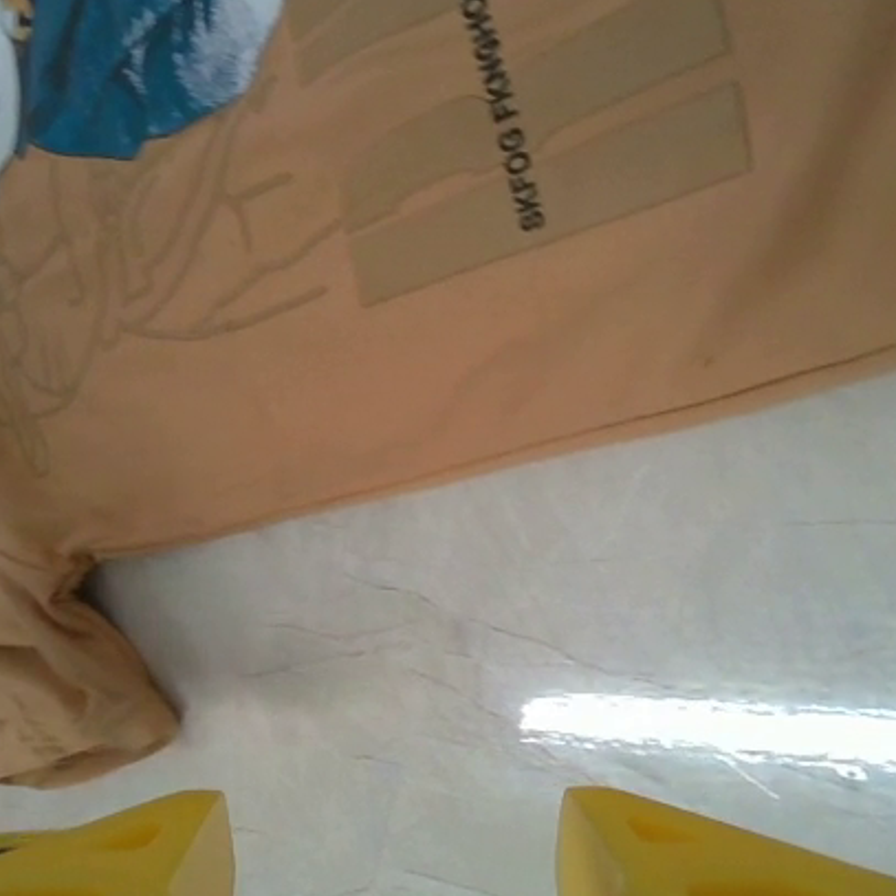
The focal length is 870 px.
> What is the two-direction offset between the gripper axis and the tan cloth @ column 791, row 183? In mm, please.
right: 74 mm, up: 56 mm
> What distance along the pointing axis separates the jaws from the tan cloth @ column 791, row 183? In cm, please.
roughly 10 cm
